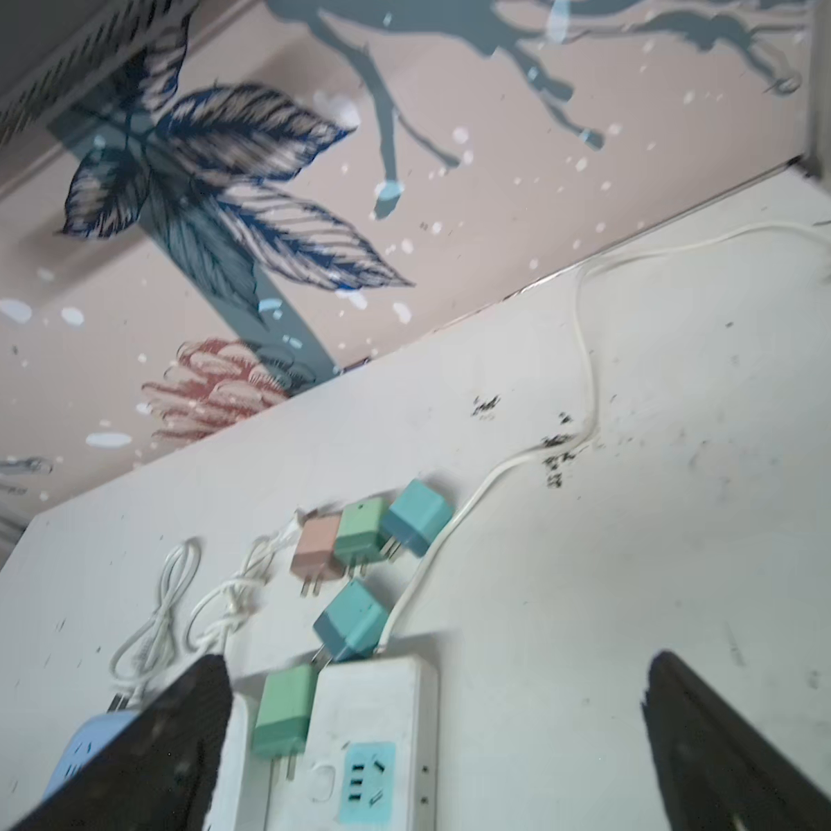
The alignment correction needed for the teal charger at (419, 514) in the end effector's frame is 0.011 metres left and 0.146 metres down.
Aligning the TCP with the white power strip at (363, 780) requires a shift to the left.
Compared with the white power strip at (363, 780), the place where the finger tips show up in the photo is higher.
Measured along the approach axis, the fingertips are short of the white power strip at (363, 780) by 0.086 metres.
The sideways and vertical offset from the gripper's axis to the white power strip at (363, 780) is 0.040 metres left and 0.209 metres down.
